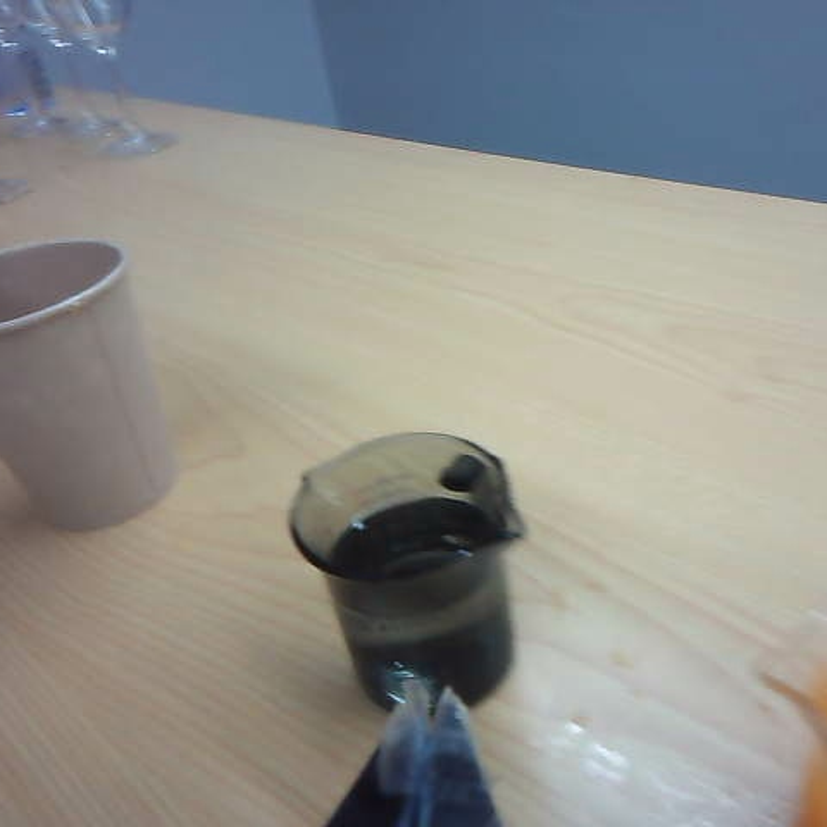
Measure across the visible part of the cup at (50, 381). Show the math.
Real span ~ 11.0 cm
Edge pixels: (18, 247), (87, 528)
Span in the image = sqrt((87 - 18)**2 + (528 - 247)**2) = 289 px
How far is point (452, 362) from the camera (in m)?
0.386
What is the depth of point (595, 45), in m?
1.495
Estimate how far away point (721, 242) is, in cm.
47.5
